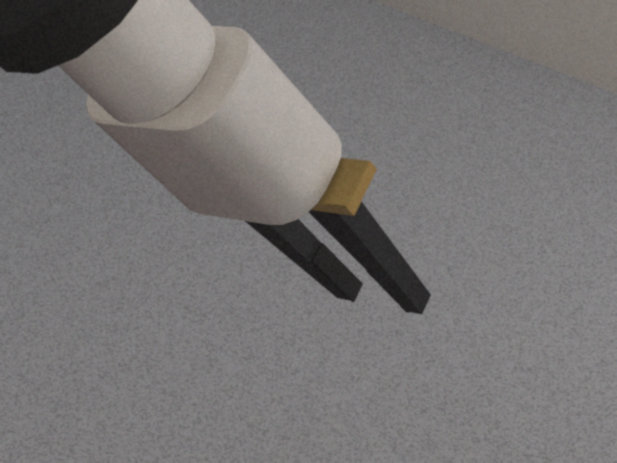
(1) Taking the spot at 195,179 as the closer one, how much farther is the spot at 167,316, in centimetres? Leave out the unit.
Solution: 197
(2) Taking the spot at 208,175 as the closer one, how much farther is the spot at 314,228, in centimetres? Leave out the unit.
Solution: 225
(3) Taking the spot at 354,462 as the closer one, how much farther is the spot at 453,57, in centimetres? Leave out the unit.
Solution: 125
